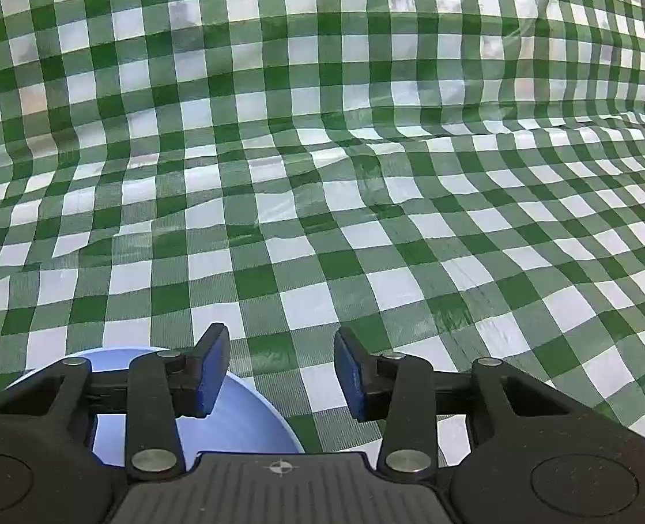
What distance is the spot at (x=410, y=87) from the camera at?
47.7cm
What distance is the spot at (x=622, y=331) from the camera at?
25.6cm
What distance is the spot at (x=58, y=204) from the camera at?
35.3cm
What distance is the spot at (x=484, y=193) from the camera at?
39.5cm
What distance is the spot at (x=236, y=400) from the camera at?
21.2cm
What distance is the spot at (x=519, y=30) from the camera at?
46.1cm
